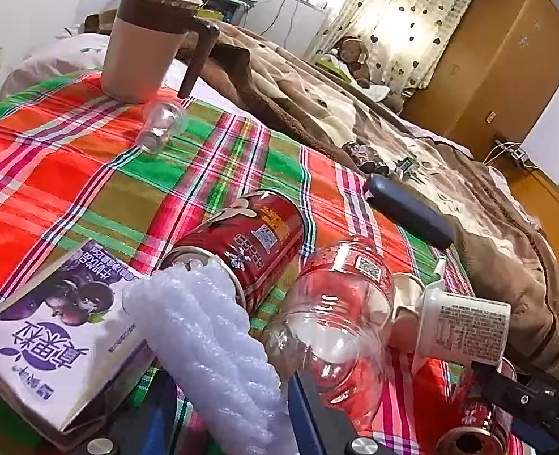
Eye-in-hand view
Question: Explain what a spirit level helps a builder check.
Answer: It helps check whether a surface is perfectly horizontal or vertical.

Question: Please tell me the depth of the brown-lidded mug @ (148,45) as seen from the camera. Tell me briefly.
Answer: Approximately 310 millimeters.

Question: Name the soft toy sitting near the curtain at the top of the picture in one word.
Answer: Bear

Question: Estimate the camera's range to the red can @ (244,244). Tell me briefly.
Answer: Maybe 159 millimeters.

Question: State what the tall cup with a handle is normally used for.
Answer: It is normally used for holding drinks.

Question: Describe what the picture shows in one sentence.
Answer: Empty drink containers, a purple carton, a mug and a piece of white foam netting lie on a bright plaid cloth beside a rumpled brown blanket, with gripper jaws at the bottom edge.

